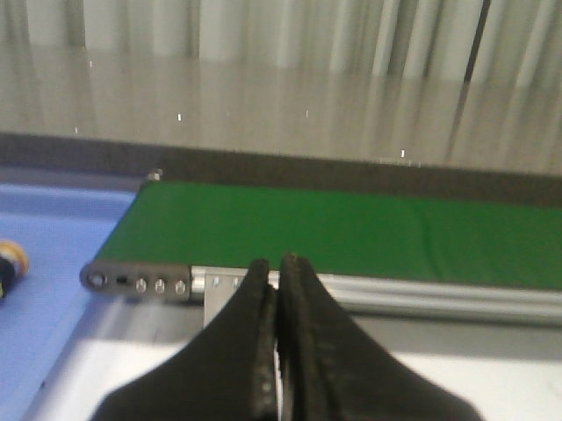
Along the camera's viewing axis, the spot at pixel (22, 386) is 27.5 cm out.
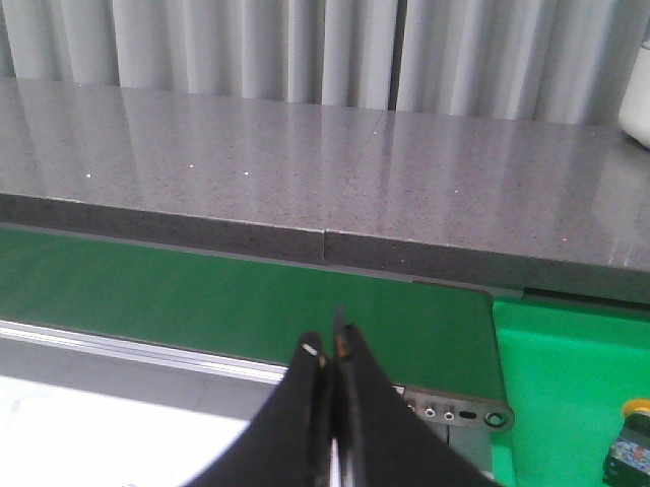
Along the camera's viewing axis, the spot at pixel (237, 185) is 68.3 cm out.
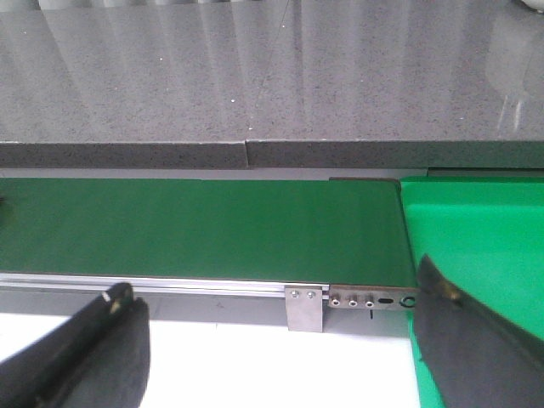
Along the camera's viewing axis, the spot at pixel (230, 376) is 38.5 cm out.
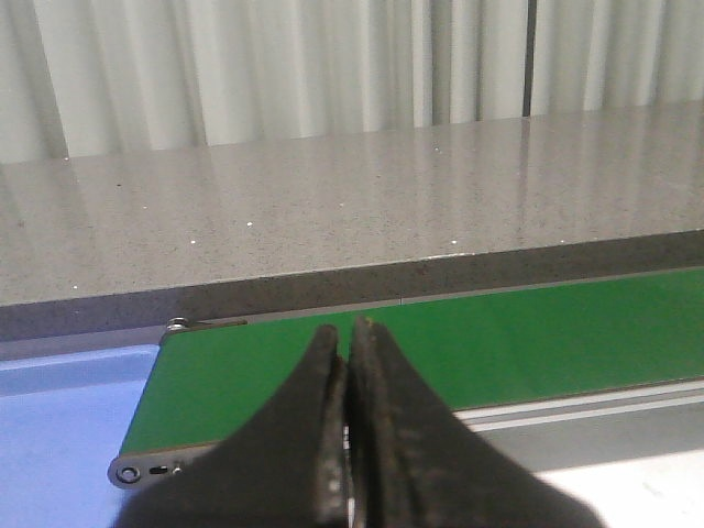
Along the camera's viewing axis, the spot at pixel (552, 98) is 119.5 cm out.
